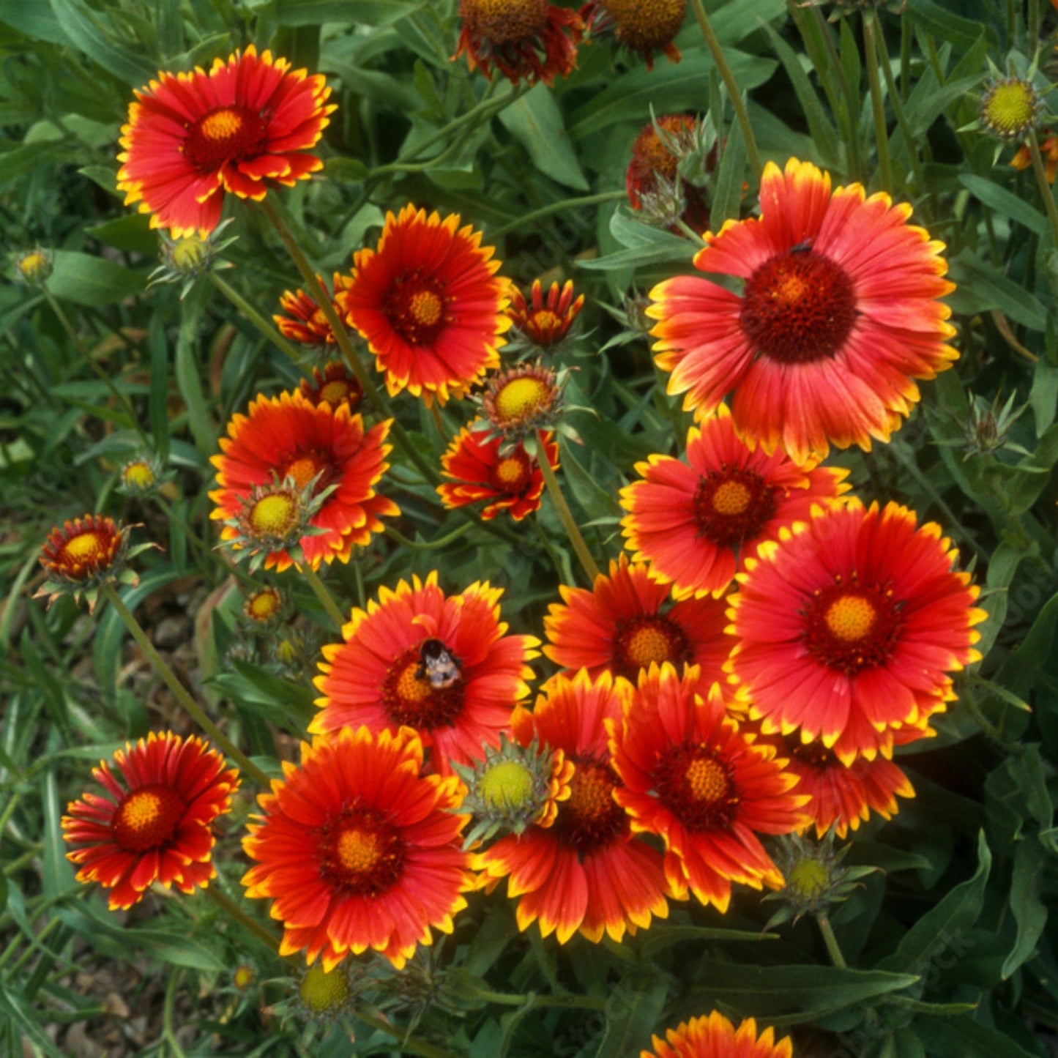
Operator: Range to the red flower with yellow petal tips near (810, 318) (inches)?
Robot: roughly 20.3 inches
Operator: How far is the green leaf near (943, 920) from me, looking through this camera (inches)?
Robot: roughly 20.9 inches
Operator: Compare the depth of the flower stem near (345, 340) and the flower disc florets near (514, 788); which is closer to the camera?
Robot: the flower disc florets
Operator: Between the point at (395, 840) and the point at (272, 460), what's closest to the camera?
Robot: the point at (395, 840)
